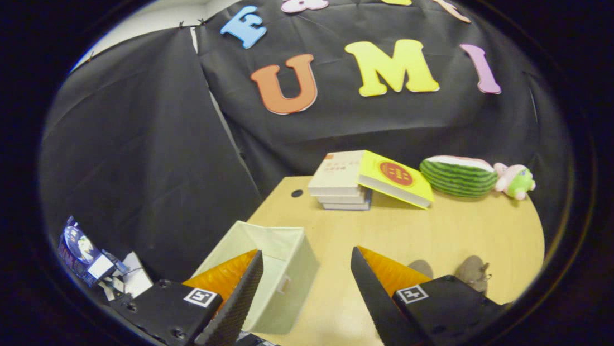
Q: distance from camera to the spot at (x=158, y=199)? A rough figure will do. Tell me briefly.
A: Roughly 0.66 m.
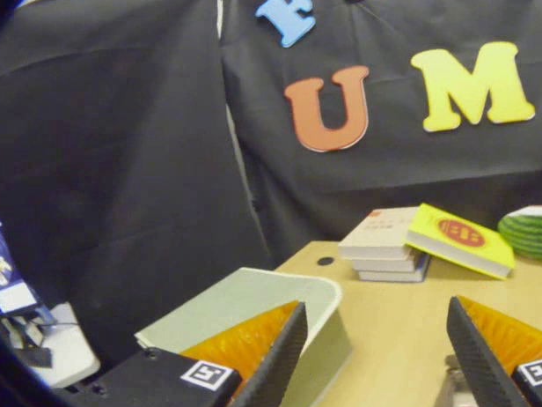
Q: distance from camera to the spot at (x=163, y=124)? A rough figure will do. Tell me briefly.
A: Roughly 1.01 m.
